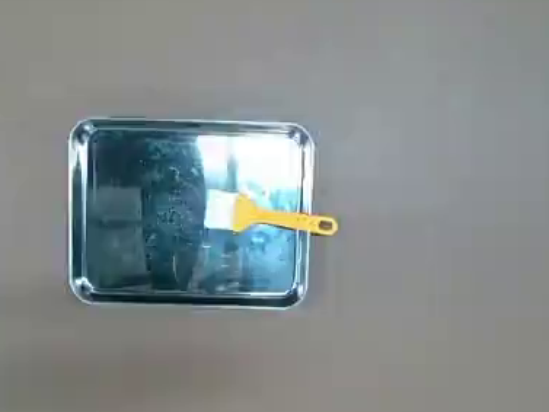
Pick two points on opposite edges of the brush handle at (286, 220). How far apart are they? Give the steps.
Actual size ≈ 9.3 cm
Edge pixels: (254, 217), (337, 227)
Size in the image = sqrt((337 - 254)^2 + (227 - 217)^2) = 84 px
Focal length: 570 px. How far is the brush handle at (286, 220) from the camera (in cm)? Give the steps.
Depth = focal length * actual size / size in the image = 570 * 9.3 / 84 = 63.1 cm
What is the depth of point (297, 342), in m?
0.656
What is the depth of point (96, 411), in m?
0.664
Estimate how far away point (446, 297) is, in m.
0.650
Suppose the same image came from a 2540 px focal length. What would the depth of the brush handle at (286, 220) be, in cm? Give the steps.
Depth = focal length * actual size / size in the image = 2540 * 9.3 / 84 = 281.2 cm
